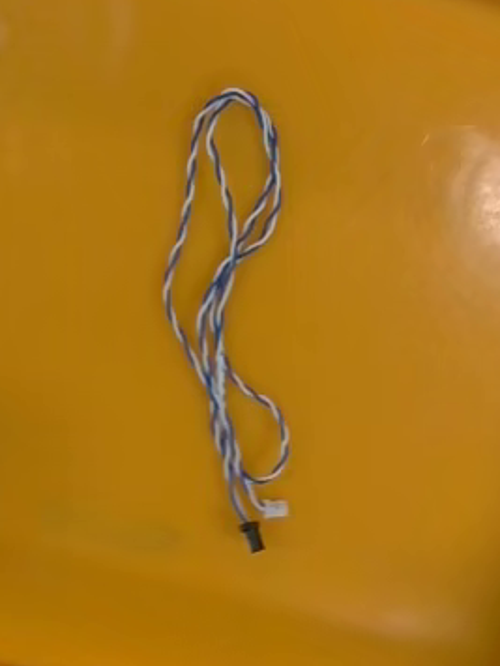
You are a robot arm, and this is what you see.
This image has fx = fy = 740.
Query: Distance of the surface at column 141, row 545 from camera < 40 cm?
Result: Yes.
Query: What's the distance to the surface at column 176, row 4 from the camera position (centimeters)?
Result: 22.8 cm.
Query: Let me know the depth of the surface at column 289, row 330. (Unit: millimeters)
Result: 249 mm.
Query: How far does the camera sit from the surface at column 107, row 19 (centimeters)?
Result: 22.8 cm.
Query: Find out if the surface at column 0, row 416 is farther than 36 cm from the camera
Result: No.
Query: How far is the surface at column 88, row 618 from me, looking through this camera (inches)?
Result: 10.4 in.
